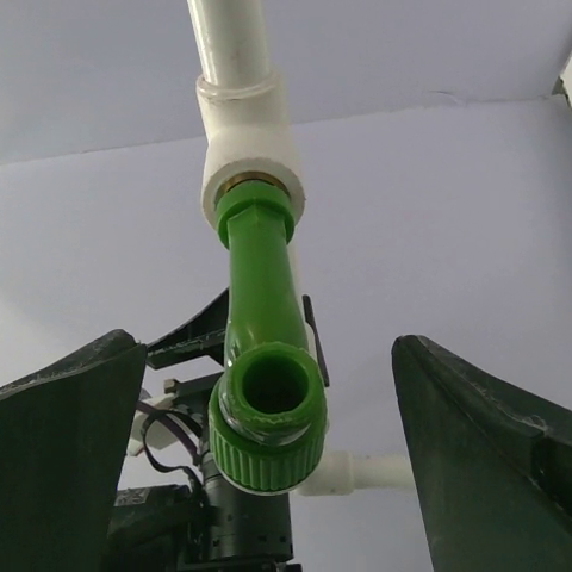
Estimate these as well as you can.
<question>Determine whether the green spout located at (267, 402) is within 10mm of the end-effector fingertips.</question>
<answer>No</answer>
